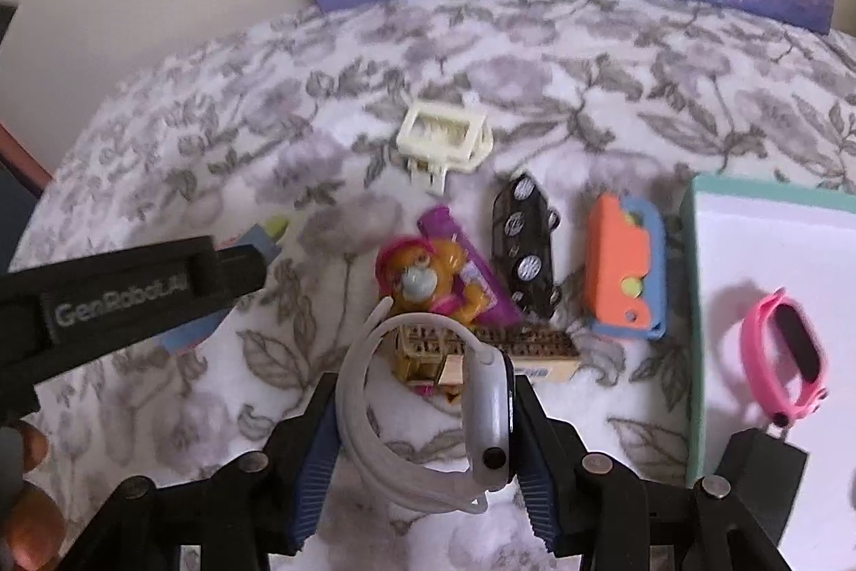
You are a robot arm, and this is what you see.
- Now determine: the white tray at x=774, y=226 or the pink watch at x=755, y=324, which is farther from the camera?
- The white tray
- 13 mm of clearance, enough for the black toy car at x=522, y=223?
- No
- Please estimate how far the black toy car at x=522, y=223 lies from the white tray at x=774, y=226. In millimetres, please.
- Around 159 mm
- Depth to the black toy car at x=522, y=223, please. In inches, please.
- Around 7.4 in
